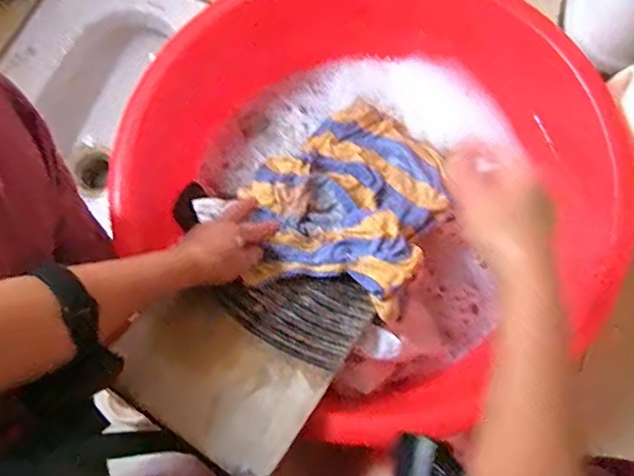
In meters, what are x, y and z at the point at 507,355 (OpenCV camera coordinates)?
(0.108, 0.066, 0.304)

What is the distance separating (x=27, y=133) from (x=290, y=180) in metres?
0.295

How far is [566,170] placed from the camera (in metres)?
0.666

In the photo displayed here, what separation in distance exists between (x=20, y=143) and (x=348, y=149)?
40.4 cm

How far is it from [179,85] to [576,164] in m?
0.506

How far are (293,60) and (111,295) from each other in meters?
0.475

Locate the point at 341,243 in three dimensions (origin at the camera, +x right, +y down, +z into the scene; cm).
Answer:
(2.7, 0.7, 59.6)

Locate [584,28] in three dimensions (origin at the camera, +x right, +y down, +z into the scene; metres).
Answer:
(0.414, -0.324, 0.826)

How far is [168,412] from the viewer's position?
0.486 meters

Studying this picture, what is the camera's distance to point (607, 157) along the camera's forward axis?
0.630 m

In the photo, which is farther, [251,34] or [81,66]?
[81,66]

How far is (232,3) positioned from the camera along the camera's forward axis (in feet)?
2.198

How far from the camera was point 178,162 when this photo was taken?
702 millimetres

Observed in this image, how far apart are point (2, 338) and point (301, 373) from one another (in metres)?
0.270

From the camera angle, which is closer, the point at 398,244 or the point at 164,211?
the point at 398,244

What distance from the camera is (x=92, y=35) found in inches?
34.96

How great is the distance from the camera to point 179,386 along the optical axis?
50.3 cm

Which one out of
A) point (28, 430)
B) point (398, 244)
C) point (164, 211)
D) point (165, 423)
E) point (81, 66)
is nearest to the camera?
point (28, 430)

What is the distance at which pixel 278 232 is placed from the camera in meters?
0.596

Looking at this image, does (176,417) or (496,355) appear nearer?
(496,355)

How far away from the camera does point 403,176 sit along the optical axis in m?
0.700

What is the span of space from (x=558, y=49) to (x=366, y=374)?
1.503 feet

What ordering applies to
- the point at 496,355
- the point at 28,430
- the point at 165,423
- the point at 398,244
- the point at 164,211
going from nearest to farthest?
1. the point at 496,355
2. the point at 28,430
3. the point at 165,423
4. the point at 398,244
5. the point at 164,211
